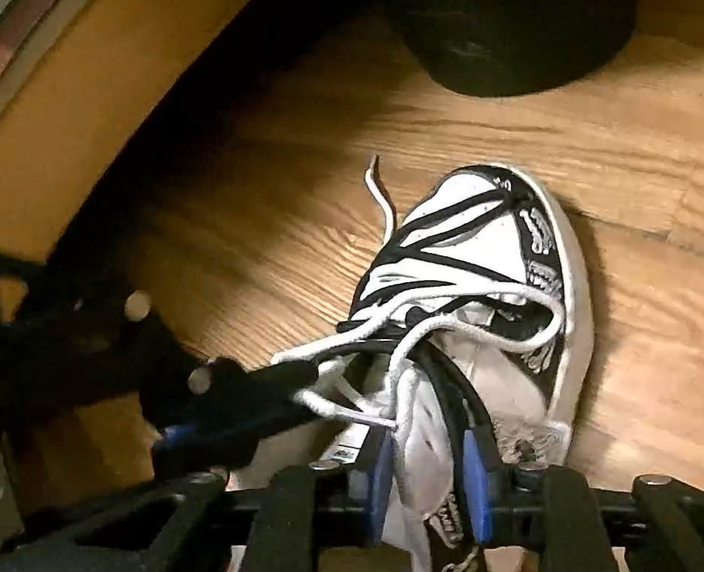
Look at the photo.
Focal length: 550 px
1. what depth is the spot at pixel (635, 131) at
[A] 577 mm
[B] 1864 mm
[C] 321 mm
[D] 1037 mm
C
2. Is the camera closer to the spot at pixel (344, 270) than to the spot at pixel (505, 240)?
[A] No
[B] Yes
A
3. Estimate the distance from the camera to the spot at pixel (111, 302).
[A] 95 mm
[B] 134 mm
B
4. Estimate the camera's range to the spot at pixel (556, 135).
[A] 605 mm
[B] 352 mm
B
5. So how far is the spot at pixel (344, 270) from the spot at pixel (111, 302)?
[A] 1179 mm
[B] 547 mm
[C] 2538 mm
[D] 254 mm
D
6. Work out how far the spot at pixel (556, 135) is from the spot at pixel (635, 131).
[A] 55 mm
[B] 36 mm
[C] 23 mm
A
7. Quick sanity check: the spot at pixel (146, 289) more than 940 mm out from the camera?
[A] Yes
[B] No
B
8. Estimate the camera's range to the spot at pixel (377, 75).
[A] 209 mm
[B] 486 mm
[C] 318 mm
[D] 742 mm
B
